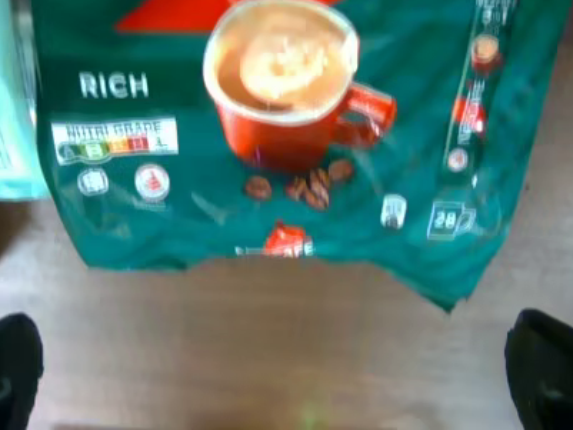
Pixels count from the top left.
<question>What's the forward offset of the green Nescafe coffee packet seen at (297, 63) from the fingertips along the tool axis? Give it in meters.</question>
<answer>The green Nescafe coffee packet seen at (297, 63) is 0.102 m ahead.</answer>
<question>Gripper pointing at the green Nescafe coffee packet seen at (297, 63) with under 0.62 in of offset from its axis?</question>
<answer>no</answer>
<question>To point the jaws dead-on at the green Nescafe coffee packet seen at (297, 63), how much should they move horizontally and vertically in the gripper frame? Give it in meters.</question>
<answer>Aligning the claw with the green Nescafe coffee packet seen at (297, 63) in gripper coordinates takes 0.006 m right and 0.033 m up.</answer>
